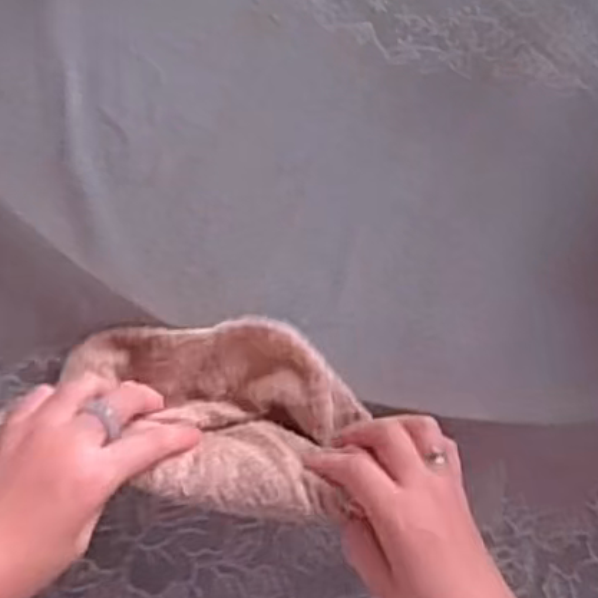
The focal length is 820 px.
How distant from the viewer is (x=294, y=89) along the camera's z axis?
1.749 feet

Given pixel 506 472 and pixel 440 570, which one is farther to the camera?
pixel 506 472

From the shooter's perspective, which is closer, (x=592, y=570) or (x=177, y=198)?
(x=177, y=198)

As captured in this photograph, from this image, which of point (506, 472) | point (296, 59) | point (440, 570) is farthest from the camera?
point (506, 472)

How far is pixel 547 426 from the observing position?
1.922 ft

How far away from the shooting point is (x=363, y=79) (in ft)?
1.76

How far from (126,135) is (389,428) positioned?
248 mm

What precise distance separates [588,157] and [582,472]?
22.1 centimetres

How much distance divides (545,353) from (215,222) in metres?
0.25

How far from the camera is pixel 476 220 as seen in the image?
0.56m

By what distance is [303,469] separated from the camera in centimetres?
50.8

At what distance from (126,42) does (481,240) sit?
272 millimetres

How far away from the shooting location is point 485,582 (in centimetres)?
47.5

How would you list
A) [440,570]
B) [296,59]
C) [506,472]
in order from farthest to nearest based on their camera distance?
[506,472] → [296,59] → [440,570]

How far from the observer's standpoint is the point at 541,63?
0.54 m

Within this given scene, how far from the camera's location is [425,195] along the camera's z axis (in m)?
0.55

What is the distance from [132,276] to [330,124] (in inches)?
6.32

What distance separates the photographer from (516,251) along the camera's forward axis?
0.56 metres

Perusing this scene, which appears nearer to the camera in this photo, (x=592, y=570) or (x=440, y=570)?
(x=440, y=570)

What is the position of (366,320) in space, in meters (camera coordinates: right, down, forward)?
(0.046, 0.012, 0.553)

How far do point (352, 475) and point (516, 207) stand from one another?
0.21 m

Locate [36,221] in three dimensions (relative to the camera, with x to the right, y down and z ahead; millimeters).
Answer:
(-166, -52, 538)

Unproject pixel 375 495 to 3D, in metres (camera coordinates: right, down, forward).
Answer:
(0.044, 0.105, 0.480)
